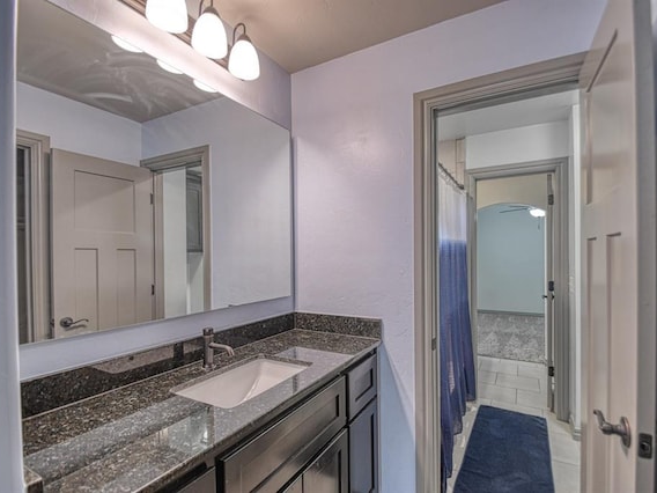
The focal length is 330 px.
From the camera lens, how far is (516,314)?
20.4 feet

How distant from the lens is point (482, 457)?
211 centimetres

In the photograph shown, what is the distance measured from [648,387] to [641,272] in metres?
0.24

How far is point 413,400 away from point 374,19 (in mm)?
1794

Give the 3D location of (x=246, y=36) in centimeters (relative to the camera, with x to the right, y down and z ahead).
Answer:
(-36, -93, 148)

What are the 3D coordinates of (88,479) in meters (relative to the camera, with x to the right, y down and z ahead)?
(-0.48, 0.47, 0.67)

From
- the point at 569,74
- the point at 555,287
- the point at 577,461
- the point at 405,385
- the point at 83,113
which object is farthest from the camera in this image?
the point at 555,287

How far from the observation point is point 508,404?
2.85 metres

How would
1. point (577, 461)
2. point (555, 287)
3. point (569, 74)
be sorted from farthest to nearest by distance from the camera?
point (555, 287) > point (577, 461) > point (569, 74)

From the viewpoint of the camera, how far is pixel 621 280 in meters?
0.82

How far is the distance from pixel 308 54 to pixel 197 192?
3.14 feet

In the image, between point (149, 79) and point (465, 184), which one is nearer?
point (149, 79)

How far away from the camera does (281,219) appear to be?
1900 millimetres

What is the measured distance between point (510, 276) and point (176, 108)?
6554 mm

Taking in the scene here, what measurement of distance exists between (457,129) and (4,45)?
9.89 feet

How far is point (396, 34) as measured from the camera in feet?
5.28

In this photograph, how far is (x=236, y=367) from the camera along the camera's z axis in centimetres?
137

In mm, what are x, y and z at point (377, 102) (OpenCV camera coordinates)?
(253, -738, 1702)

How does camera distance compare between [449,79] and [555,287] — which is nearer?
[449,79]

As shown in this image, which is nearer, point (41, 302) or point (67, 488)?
point (67, 488)

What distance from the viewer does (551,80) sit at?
4.40ft

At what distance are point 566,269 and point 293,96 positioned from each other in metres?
2.44

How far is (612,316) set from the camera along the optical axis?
35.1 inches
